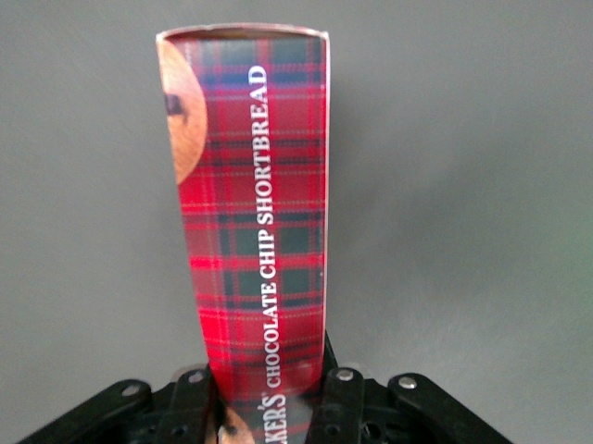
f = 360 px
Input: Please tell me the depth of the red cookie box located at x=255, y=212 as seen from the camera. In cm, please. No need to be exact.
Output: I'd say 10 centimeters.
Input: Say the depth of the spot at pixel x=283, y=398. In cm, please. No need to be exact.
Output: That's 12 centimeters.
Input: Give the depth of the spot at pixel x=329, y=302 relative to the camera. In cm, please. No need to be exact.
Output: 24 centimeters or so.
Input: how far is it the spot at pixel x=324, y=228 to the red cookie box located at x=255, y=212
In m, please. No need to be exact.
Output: That's roughly 0.02 meters.
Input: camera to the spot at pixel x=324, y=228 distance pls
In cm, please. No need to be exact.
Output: About 10 centimeters.
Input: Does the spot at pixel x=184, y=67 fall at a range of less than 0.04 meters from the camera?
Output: no
